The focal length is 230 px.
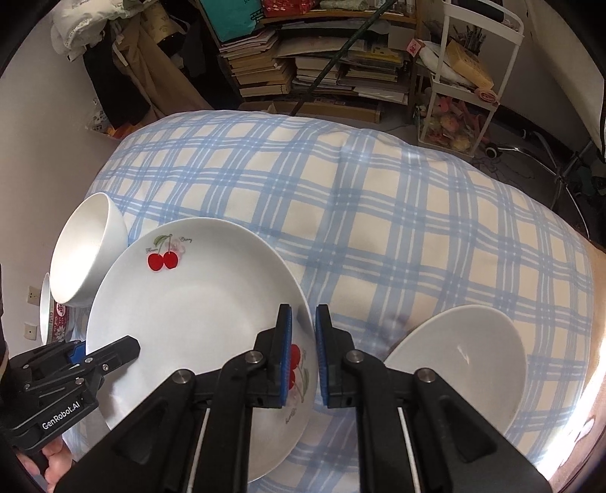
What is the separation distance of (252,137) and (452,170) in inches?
8.35

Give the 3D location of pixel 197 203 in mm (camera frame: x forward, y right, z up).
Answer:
(211, -103, 48)

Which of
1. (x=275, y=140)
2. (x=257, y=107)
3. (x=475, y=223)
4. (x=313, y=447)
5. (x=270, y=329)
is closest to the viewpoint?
(x=270, y=329)

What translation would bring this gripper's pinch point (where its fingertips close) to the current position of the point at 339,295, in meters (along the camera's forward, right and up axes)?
(0.032, 0.025, 0.005)

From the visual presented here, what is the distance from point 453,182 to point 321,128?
148 mm

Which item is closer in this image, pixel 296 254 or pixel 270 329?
pixel 270 329

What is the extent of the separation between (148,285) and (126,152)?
1.067 feet

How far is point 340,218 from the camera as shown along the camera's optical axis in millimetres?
180

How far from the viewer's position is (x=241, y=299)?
0.485ft

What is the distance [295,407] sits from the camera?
0.102 metres

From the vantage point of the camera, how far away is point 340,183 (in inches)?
7.51

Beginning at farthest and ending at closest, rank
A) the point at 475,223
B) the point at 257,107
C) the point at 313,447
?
1. the point at 257,107
2. the point at 475,223
3. the point at 313,447

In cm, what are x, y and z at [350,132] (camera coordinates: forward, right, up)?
(22.1, 5.1, 12.6)

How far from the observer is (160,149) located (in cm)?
26.7

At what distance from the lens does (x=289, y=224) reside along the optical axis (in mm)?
187

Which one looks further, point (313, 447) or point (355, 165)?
point (355, 165)

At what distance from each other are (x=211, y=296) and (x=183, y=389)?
0.327 ft

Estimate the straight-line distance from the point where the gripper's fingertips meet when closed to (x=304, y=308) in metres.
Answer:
0.013

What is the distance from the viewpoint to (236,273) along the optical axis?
151mm

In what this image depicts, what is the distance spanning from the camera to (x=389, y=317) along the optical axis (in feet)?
0.478

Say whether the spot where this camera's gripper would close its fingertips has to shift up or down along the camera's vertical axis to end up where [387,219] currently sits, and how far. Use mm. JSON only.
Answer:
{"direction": "up", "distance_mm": 61}

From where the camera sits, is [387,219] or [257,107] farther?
[257,107]

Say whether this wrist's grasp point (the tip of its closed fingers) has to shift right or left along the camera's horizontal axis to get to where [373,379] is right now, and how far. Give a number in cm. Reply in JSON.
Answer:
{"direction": "right", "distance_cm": 2.2}

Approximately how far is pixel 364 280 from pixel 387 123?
779mm

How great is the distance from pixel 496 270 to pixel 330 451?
0.190 metres

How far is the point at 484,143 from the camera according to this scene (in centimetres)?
60.8

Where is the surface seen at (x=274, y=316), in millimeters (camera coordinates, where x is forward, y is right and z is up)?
(136, -16, -39)
